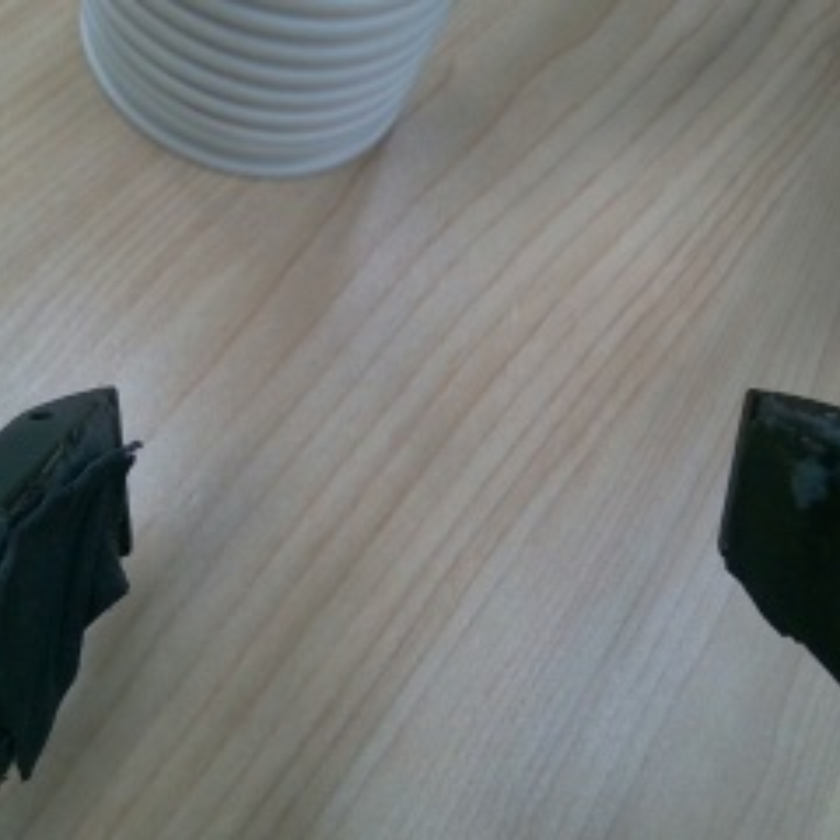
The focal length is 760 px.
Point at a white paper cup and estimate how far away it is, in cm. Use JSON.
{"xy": [260, 82], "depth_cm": 13.3}
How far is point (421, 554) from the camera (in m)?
0.140
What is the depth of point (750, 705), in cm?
14.7
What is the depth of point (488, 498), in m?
0.147
